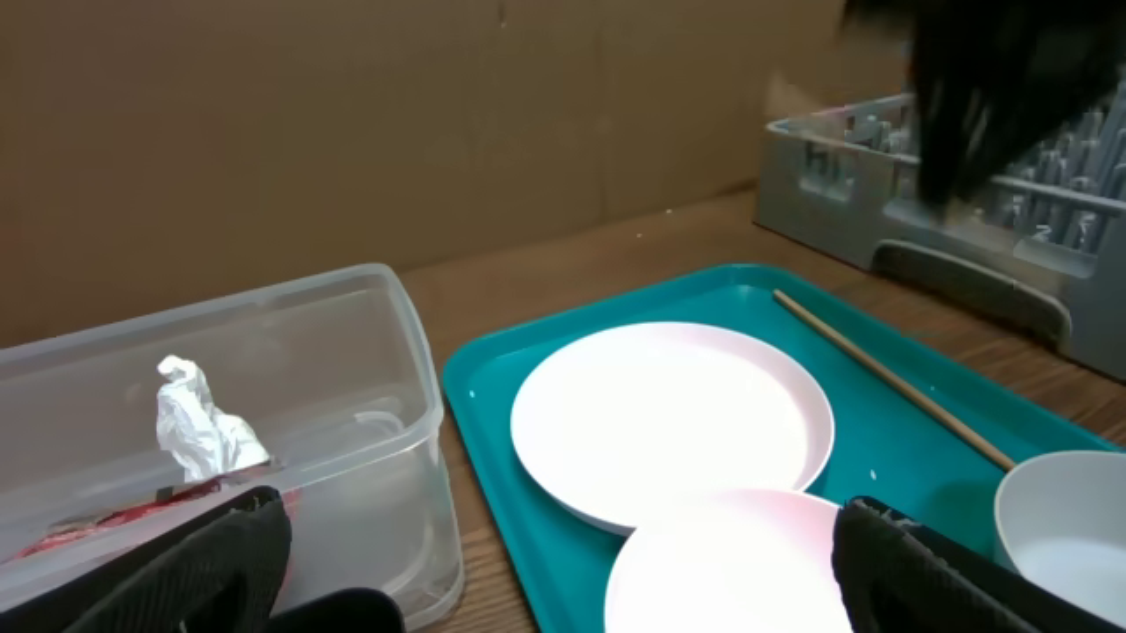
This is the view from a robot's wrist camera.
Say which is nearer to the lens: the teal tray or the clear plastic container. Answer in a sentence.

Of the two, the teal tray and the clear plastic container, the one nearest the camera is the teal tray.

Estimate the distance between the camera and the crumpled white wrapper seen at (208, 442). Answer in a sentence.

Measured from the camera, the crumpled white wrapper seen at (208, 442) is 277 mm away.

